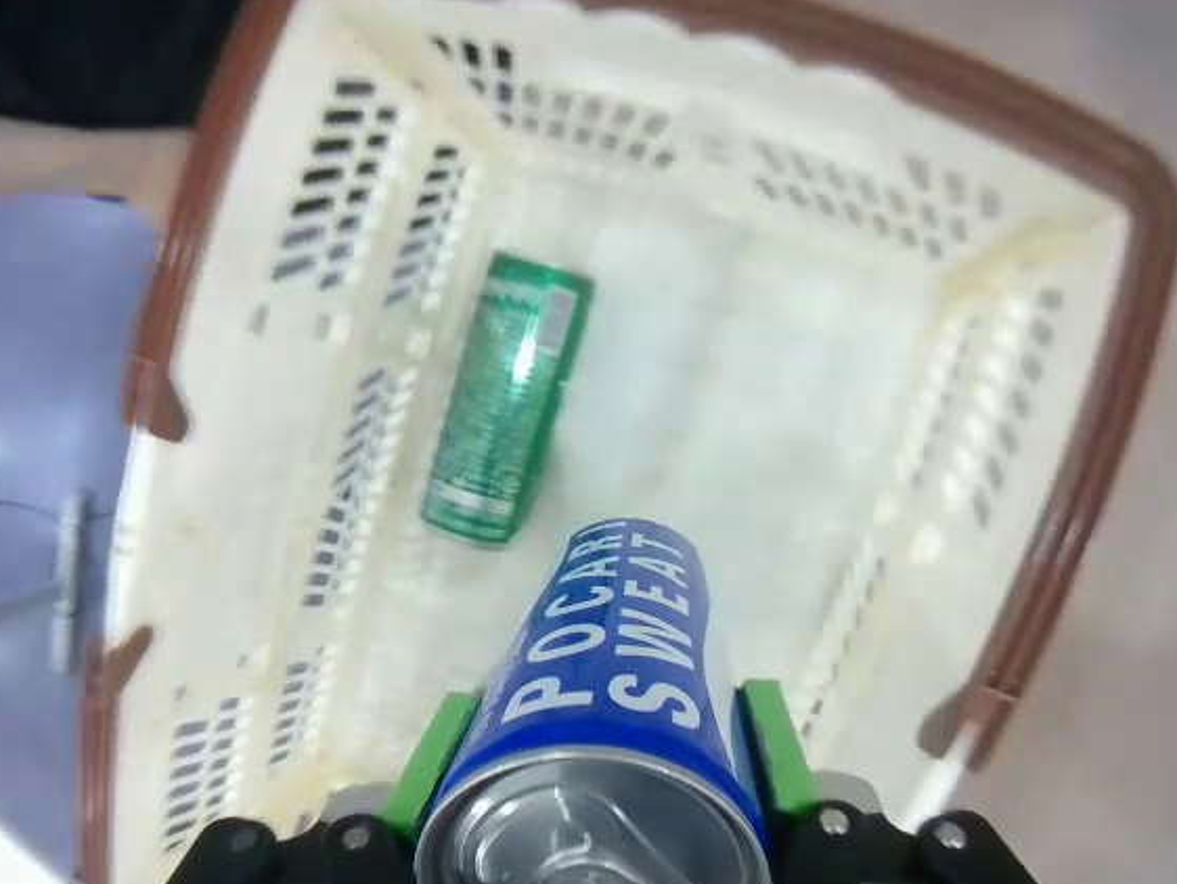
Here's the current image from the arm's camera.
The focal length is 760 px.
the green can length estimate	123 millimeters.
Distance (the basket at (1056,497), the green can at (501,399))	229 millimeters.
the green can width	47 millimeters.
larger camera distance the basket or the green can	The green can.
